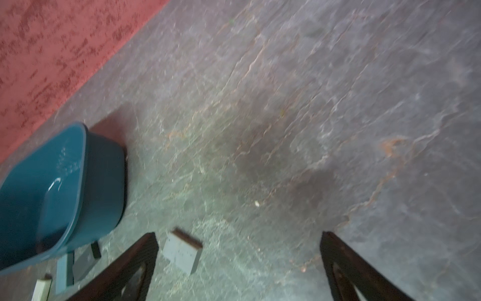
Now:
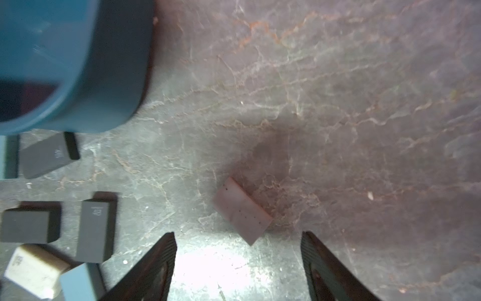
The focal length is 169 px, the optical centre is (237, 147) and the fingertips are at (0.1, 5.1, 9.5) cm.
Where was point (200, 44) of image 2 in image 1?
[148, 158]
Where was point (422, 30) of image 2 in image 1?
[251, 88]
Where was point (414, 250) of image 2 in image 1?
[299, 231]
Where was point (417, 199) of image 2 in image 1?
[286, 191]
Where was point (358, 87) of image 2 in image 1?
[228, 138]
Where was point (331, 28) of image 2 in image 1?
[206, 114]
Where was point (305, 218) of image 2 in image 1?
[222, 239]
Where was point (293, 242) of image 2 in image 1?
[220, 262]
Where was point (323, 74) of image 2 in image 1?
[208, 141]
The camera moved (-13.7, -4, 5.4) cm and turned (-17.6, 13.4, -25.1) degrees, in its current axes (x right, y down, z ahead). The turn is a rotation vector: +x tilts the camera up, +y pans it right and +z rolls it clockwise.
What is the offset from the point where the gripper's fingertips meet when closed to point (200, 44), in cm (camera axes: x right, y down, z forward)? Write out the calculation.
Same point in image 1: (148, 158)
Lens distortion: small
With the camera's turn undone = (148, 158) rotated by (17.6, -13.4, 25.1) degrees = (99, 44)
Disparity in x = 99 - 200 = -101 px
Pixels from centre = 99 - 237 = -138 px
Depth = (focal length * move right - pixels from centre * move ahead) / disparity = (169 * (-13.7) - (-138) * 5.4) / (-101) = (-2315.3 - (-745.2)) / (-101) = -1570.1 / (-101) = 15.5 cm
Right of the camera ~ -3.4 cm
Down from the camera ~ -8.8 cm
From the fingertips = (right, down, depth) - fingertips = (-3.4, -8.8, 15.5) - (0.1, 5.1, 9.5) = (-3.5, -13.9, 6.0) cm
Would the fingertips close on that exact spot? no
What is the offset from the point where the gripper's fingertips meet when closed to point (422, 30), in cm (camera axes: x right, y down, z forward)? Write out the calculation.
Same point in image 1: (251, 88)
Lens distortion: small
With the camera's turn undone = (251, 88) rotated by (17.6, -13.4, 25.1) degrees = (251, 28)
Disparity in x = 251 - 422 = -171 px
Pixels from centre = 251 - 237 = 14 px
Depth = (focal length * move right - pixels from centre * move ahead) / disparity = (169 * (-13.7) - 14 * 5.4) / (-171) = (-2315.3 - 75.6) / (-171) = -2390.9 / (-171) = 14.0 cm
Right of the camera ~ 15.4 cm
Down from the camera ~ -9.1 cm
From the fingertips = (right, down, depth) - fingertips = (15.4, -9.1, 14.0) - (0.1, 5.1, 9.5) = (15.3, -14.2, 4.5) cm
Would the fingertips close on that exact spot? no
